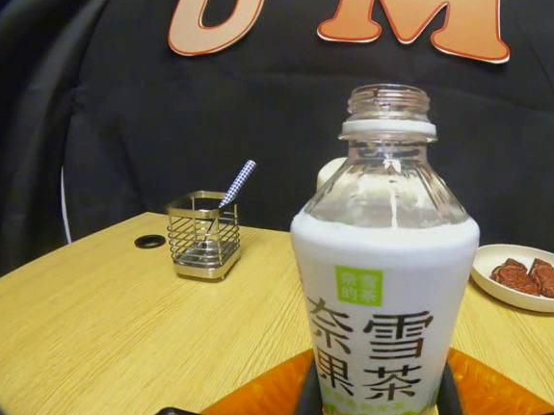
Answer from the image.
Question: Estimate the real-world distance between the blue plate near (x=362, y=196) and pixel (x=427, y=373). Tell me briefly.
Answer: I don't see any blue plate in this image.

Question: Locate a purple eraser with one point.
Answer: I can't find the purple eraser in this picture.

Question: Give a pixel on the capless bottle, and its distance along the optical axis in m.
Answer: (x=382, y=297), 0.072 m

